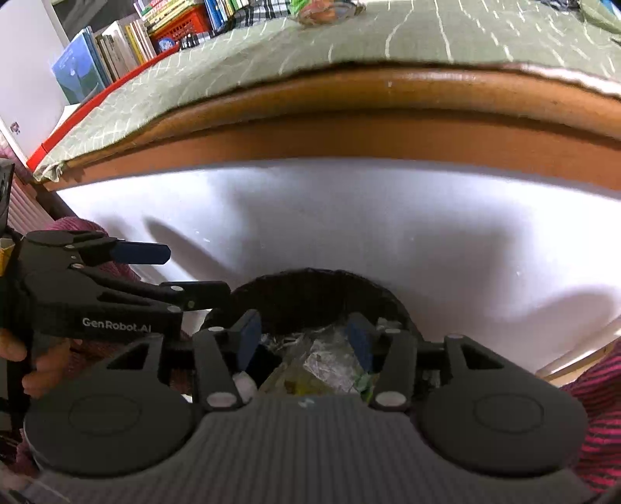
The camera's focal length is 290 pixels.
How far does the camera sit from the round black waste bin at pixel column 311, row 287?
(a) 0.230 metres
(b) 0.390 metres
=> (b)
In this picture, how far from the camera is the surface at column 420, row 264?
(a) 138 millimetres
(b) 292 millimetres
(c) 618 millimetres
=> (b)
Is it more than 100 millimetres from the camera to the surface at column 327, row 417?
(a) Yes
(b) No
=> (b)
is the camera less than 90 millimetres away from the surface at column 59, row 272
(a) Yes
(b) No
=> (b)
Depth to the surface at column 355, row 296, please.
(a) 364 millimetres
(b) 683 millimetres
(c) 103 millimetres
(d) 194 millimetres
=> (a)
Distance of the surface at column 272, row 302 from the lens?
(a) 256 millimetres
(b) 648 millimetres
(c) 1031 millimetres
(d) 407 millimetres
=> (d)
